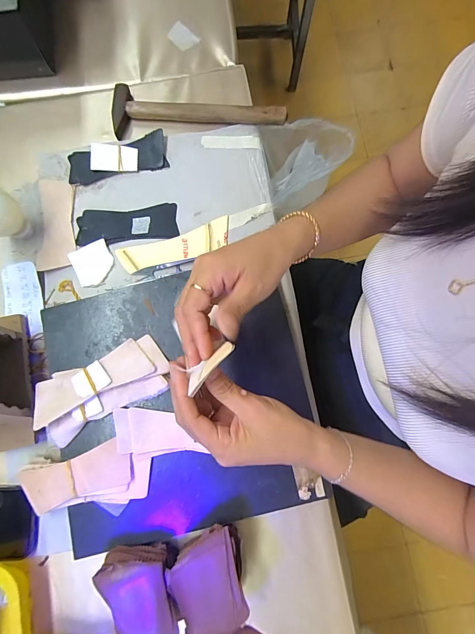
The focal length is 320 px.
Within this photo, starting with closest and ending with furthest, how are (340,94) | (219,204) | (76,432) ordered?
(76,432), (219,204), (340,94)

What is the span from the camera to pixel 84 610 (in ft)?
1.224

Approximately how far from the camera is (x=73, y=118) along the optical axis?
48.5 cm

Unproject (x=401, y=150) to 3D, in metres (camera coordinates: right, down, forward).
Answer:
(0.172, -0.174, 0.343)

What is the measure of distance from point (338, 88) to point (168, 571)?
5.476 ft

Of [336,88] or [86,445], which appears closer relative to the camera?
[86,445]

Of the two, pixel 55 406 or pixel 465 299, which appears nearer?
pixel 465 299

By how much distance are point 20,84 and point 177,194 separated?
31.4 cm

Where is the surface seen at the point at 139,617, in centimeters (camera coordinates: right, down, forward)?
(-10.0, 30.6, 31.8)

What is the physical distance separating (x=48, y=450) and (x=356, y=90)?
1631 mm

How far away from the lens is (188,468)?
0.372 m

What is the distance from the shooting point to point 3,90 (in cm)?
50.0

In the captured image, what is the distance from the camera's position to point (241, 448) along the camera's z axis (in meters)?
0.246

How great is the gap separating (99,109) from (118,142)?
6.7 cm

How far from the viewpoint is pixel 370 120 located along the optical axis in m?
1.334

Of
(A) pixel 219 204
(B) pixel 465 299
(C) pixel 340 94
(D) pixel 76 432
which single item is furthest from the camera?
(C) pixel 340 94

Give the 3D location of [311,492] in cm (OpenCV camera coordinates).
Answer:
(8.7, 20.6, 37.1)

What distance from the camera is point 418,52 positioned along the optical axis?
4.589ft

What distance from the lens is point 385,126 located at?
4.335 feet

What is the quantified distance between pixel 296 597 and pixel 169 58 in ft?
2.532

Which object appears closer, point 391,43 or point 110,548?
point 110,548

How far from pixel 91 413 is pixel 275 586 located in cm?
30.2

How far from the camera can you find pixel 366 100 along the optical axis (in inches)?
52.91
